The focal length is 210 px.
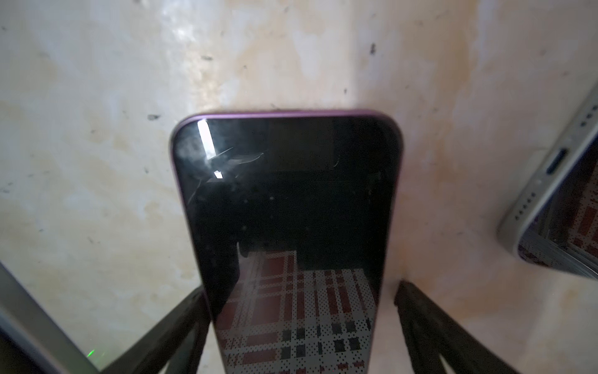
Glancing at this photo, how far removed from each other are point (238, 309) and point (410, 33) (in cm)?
11.7

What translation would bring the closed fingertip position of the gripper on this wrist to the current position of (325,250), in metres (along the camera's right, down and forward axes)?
(0.009, -0.026, -0.011)

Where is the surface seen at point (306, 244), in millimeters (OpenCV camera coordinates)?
(2, 22, 83)

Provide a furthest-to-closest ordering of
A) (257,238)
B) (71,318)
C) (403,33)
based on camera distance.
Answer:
(71,318) > (257,238) > (403,33)

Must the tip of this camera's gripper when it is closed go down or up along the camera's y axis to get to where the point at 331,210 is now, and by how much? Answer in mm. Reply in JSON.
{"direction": "up", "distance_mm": 42}

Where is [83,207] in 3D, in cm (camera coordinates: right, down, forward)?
(-8.7, 0.9, 8.3)

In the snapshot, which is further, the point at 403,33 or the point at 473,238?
the point at 473,238

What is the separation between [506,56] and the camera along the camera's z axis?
2.46 inches

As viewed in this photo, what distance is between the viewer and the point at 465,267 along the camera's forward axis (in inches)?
3.77

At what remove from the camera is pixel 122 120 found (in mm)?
70

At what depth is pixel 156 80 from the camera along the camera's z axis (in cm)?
6.5

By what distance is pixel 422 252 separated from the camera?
0.092 meters

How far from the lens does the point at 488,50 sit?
0.203 feet

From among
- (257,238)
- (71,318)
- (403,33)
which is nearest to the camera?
(403,33)

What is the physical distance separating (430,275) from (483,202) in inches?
1.50

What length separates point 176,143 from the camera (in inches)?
2.68

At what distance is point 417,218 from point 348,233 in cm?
3.0

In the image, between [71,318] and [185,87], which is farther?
[71,318]

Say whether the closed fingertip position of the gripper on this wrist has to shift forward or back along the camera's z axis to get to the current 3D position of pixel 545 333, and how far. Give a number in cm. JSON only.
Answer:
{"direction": "forward", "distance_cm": 1.9}

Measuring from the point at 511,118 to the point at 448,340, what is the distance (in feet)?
0.230

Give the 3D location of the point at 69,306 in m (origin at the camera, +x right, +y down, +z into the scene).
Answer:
(-0.117, 0.057, 0.105)

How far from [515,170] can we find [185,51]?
0.118 m

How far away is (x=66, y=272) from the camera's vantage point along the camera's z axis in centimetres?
9.7

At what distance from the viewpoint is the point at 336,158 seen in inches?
2.74

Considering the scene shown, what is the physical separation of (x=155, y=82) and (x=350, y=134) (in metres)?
0.063

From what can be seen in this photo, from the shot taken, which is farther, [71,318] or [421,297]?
[71,318]

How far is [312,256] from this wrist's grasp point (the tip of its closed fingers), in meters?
0.026
